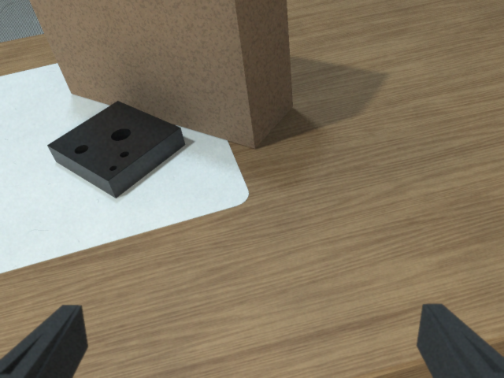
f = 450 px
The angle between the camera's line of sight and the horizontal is 43°.
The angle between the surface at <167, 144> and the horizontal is 90°.
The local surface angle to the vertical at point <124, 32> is 0°.
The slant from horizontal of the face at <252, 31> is 90°.
